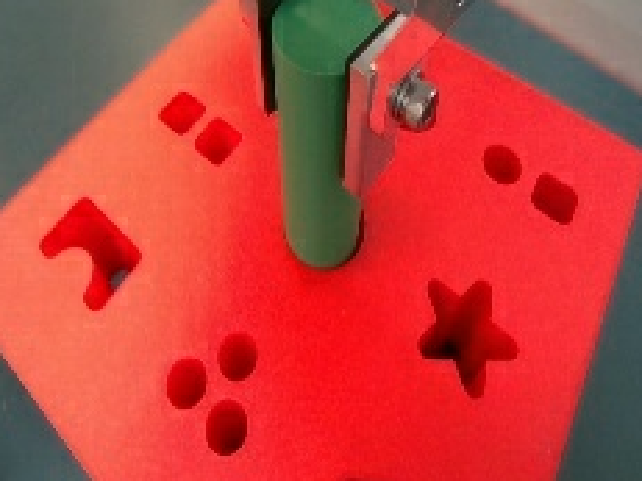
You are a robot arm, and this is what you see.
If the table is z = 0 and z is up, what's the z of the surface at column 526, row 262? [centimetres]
about 4.9 cm

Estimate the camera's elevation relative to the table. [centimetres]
about 20.8 cm

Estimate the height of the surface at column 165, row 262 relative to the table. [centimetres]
about 5.0 cm

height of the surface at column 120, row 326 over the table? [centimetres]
about 5.0 cm

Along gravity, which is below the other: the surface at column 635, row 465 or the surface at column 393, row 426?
the surface at column 635, row 465

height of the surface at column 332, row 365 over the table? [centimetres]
about 5.0 cm

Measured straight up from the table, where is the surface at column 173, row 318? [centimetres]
about 5.0 cm

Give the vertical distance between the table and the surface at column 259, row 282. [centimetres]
about 5.0 cm

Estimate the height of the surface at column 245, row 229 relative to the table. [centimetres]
about 5.0 cm

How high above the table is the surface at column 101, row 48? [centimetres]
about 0.0 cm

